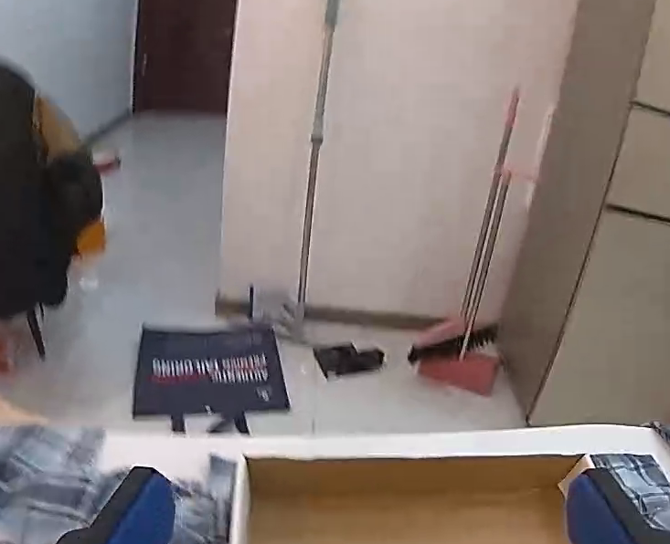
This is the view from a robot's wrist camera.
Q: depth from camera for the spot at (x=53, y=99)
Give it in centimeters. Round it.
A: 276 centimeters
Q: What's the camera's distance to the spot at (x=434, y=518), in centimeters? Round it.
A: 35 centimeters
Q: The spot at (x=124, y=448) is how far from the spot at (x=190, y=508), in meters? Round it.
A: 0.09 meters
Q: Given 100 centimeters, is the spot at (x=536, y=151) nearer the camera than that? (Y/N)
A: N
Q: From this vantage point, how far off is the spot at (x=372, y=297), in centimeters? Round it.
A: 183 centimeters
